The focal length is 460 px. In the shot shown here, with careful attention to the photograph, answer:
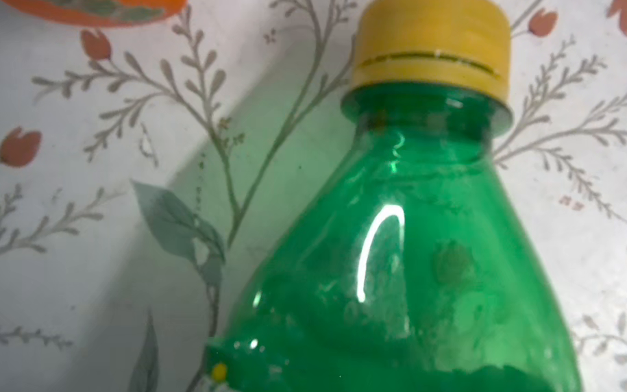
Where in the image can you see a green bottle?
[399,355]

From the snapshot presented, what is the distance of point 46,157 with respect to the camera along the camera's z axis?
0.12m

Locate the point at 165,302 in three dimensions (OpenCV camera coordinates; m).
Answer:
(-0.034, 0.024, 0.115)

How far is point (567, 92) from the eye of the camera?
112 mm

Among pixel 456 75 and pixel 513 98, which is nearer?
pixel 456 75

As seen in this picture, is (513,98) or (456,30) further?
(513,98)

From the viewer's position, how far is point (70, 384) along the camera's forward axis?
4.55 inches

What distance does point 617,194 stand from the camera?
11.2 cm

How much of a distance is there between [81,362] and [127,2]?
7.8 centimetres

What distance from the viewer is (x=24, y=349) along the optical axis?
11.6 centimetres

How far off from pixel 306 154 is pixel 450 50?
0.141ft

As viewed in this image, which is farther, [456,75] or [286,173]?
[286,173]

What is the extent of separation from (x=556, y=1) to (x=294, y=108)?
0.235ft

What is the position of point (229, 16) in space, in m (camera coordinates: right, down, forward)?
(-0.019, -0.039, 0.114)

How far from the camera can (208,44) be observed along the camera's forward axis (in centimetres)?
11.5

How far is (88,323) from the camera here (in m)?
0.12

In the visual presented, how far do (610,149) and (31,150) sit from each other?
14.1 cm

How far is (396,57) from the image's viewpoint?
0.288 ft
